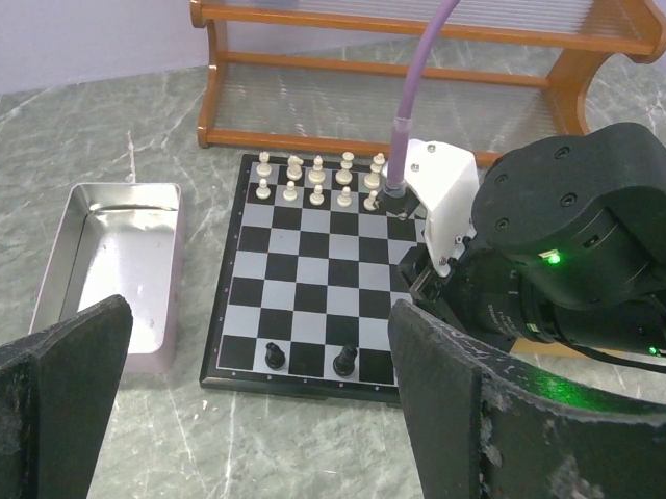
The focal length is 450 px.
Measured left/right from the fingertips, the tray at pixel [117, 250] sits 16.9 centimetres to the left.
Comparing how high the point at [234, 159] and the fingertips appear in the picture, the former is higher.
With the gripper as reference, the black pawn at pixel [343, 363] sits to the right.
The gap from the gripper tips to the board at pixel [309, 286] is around 30.3 centimetres.
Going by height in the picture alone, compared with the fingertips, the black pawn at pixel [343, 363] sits lower.
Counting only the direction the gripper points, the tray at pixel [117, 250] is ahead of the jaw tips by 22.6 centimetres.
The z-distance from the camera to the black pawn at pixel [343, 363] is 39.2 centimetres.
